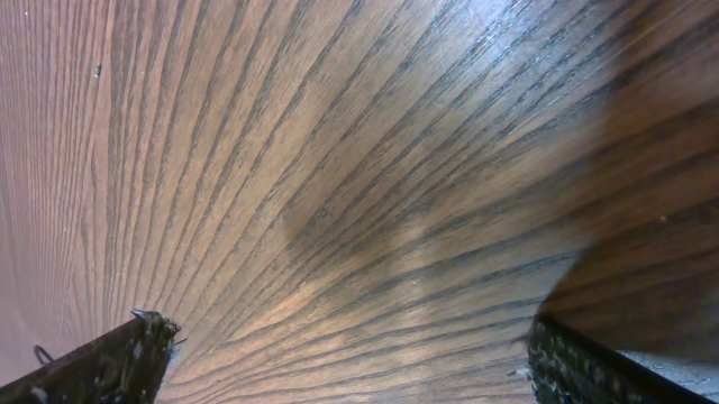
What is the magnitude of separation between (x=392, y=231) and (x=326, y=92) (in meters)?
0.044

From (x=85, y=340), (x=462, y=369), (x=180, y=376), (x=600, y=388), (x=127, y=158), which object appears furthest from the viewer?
(x=85, y=340)

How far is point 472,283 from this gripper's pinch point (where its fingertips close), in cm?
3.5

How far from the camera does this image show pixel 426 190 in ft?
0.316

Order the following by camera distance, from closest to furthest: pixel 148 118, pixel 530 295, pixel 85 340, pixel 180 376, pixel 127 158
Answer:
pixel 530 295
pixel 148 118
pixel 127 158
pixel 180 376
pixel 85 340

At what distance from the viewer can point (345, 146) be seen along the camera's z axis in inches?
4.09

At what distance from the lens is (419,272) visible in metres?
0.109

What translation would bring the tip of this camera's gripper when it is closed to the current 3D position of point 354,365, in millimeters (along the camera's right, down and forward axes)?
(-1, 31, 51)

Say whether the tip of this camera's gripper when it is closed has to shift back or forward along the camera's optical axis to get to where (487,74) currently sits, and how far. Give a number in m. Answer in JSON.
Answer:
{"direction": "back", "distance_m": 0.017}

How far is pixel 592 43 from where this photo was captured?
0.066m

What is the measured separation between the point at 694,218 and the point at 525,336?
0.049 m

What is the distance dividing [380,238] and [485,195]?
3.6cm

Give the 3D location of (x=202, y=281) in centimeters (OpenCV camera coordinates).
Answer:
(-7.8, 4.1, 18.4)

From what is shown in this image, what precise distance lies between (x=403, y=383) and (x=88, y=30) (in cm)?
18.6

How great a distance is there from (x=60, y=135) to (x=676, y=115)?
0.261m

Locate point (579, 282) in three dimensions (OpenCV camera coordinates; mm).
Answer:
(53, 19, 85)

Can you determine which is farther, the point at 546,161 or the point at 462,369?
the point at 462,369

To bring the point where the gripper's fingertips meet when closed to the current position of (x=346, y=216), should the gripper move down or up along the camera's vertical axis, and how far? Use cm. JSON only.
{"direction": "up", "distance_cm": 3.0}

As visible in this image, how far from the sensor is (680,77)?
0.204 ft

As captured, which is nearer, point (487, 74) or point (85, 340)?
point (487, 74)

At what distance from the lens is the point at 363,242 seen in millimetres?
116

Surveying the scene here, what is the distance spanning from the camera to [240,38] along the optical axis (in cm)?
10.8

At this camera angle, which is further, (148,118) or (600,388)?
(148,118)

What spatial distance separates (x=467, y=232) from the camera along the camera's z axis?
3.75 inches

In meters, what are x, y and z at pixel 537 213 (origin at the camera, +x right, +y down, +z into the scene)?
(0.042, 0.003, 0.084)

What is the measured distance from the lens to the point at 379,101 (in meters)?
0.093
